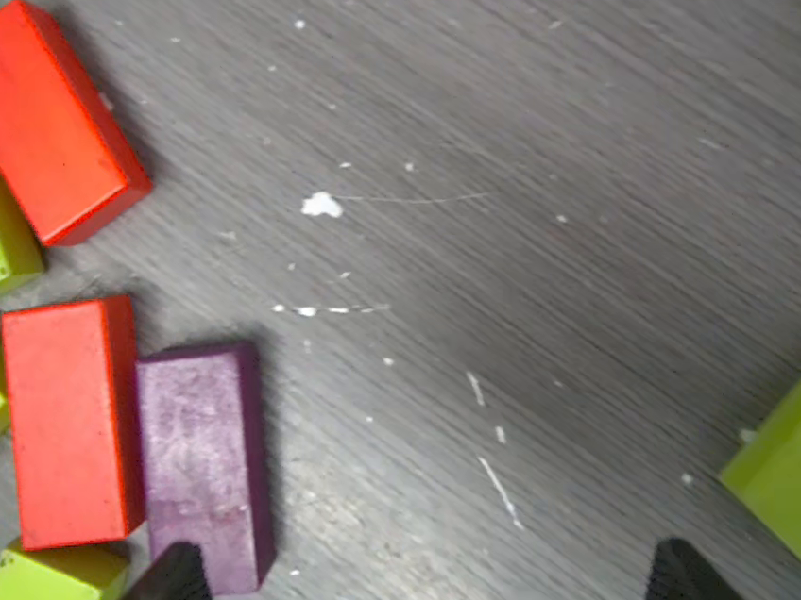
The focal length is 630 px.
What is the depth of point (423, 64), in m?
0.176
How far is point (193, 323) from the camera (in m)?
0.178
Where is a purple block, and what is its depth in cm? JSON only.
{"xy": [204, 452], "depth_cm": 16.3}
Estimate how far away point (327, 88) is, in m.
0.178
